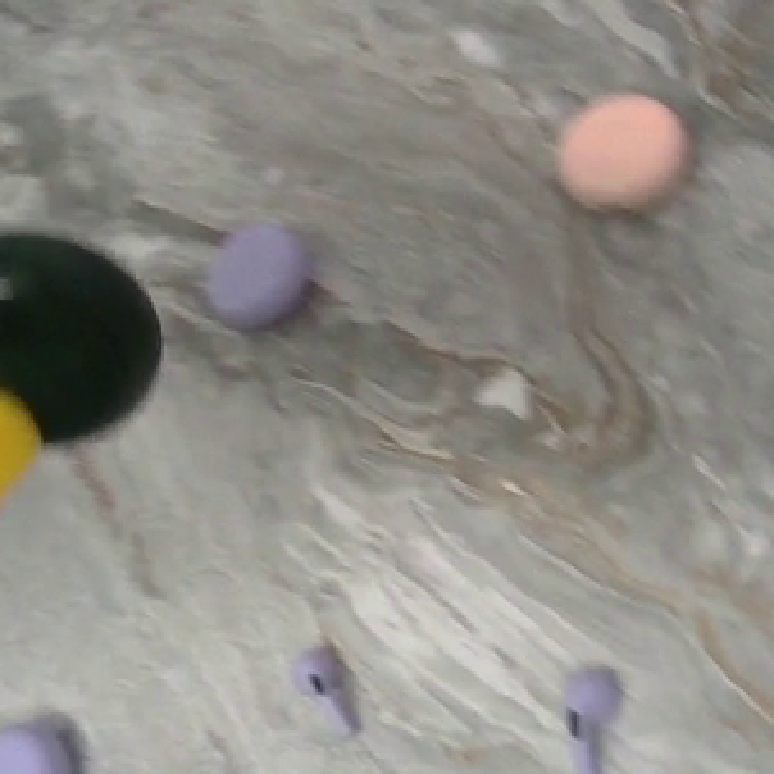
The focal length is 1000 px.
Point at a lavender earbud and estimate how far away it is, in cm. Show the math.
Pixel: (319, 672)
Endpoints: (312, 648), (333, 728)
Apparent span = √((333 - 312)² + (728 - 648)²) = 83 px
Actual span ≈ 2.7 cm
Depth = focal length · actual span / apparent span = 1000 · 2.7 / 83 = 32.5 cm
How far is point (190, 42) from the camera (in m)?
0.575
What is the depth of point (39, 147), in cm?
59.7
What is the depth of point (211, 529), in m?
0.413
